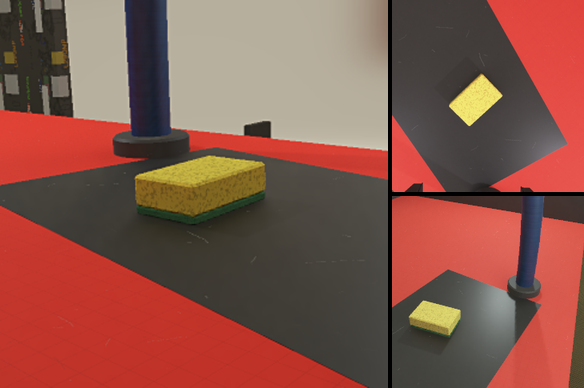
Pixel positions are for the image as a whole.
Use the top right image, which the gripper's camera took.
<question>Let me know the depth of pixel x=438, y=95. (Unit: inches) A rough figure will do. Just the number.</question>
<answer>17</answer>
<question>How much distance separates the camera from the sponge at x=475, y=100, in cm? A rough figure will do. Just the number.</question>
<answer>40</answer>
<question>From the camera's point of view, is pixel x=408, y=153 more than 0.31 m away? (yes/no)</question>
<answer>yes</answer>
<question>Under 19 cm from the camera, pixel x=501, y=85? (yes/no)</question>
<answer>no</answer>
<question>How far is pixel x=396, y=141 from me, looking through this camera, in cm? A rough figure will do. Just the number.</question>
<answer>44</answer>
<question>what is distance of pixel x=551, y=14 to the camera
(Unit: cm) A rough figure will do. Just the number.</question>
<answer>41</answer>
